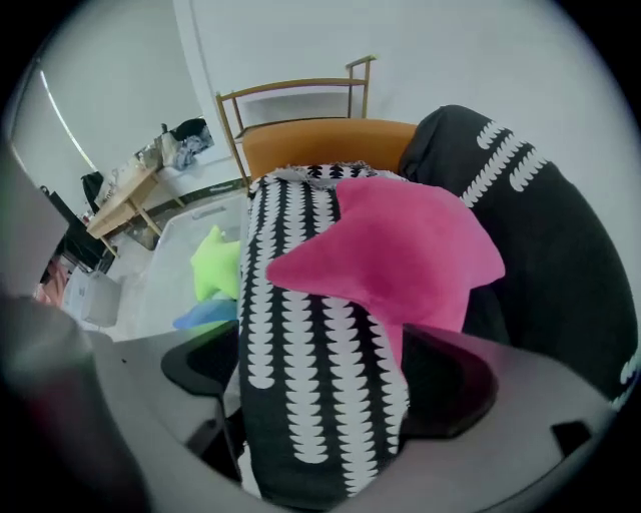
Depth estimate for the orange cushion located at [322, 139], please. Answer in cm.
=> 36.1 cm.
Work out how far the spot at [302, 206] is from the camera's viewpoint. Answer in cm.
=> 33.3 cm.
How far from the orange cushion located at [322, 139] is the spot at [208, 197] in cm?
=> 126.4 cm.
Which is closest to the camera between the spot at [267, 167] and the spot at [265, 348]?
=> The spot at [265, 348].
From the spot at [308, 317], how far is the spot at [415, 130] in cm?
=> 58.7 cm.
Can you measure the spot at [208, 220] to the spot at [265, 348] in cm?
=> 68.4 cm.
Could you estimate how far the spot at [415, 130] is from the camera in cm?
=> 35.1 cm.
